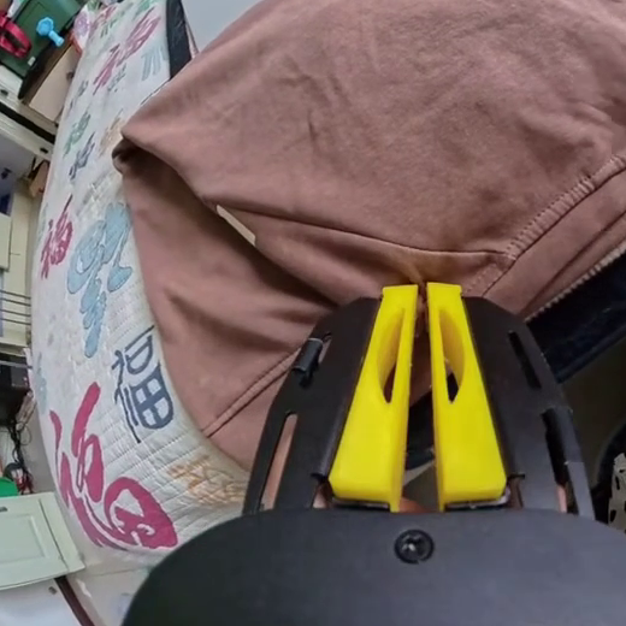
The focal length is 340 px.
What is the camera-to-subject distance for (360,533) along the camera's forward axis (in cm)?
5.3

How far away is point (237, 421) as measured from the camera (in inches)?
9.88

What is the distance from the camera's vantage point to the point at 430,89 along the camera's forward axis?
178 mm

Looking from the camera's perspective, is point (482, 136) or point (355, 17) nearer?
point (482, 136)

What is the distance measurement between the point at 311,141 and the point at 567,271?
0.191 m

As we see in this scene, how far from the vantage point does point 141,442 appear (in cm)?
32.0

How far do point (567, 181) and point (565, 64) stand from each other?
0.087 meters

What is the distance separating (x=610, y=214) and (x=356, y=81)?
7.62 inches

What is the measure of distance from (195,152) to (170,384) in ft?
0.673

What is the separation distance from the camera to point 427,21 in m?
0.177

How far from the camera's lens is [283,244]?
0.223 metres

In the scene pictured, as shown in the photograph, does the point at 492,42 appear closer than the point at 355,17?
Yes

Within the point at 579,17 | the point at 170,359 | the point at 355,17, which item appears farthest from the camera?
the point at 170,359

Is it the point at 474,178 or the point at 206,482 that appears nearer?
the point at 474,178

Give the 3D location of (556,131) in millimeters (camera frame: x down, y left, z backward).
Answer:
(-110, -138, -145)

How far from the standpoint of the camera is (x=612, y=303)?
154mm

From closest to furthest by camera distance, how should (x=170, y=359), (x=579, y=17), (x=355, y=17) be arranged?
(x=579, y=17)
(x=355, y=17)
(x=170, y=359)

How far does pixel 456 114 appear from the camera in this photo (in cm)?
17.0

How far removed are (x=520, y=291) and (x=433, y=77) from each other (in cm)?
15.1

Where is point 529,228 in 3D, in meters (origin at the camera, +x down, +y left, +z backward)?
(-0.048, -0.120, -0.159)

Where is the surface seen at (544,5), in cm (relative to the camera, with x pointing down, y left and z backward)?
(-22.4, -14.5, -13.6)

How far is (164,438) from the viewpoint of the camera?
30.8 cm

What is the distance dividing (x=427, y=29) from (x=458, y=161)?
0.113 m
